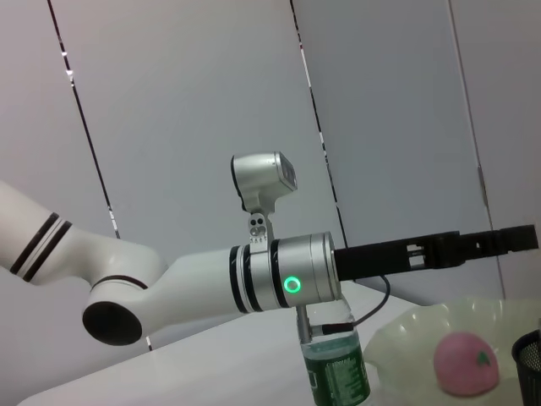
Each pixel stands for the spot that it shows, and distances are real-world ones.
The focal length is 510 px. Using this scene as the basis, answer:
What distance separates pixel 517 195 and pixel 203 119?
0.523 m

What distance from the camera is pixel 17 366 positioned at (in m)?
0.804

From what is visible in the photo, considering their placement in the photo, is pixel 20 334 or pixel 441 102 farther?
pixel 20 334

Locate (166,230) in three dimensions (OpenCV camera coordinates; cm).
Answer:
(-18.8, 4.5, 87.5)

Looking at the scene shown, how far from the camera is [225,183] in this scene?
904 mm

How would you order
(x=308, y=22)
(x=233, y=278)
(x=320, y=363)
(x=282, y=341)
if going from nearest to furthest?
1. (x=233, y=278)
2. (x=320, y=363)
3. (x=282, y=341)
4. (x=308, y=22)

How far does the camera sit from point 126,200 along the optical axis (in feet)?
2.786

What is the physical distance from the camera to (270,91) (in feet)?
3.025

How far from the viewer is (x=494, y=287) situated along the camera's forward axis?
0.634 meters

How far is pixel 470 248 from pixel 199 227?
1.831 ft

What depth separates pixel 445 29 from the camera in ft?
1.948

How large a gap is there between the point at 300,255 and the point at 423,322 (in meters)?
0.257

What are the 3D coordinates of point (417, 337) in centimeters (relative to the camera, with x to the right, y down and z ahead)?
(16.3, 15.5, 59.6)

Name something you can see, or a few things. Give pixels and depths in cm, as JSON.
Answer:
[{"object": "pink peach", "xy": [464, 363], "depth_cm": 51.6}, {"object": "pale fruit plate", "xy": [423, 325], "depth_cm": 60.7}]

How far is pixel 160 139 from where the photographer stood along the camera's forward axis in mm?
861

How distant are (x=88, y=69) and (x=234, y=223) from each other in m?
0.347

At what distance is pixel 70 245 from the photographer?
18.80 inches

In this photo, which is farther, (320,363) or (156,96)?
(156,96)
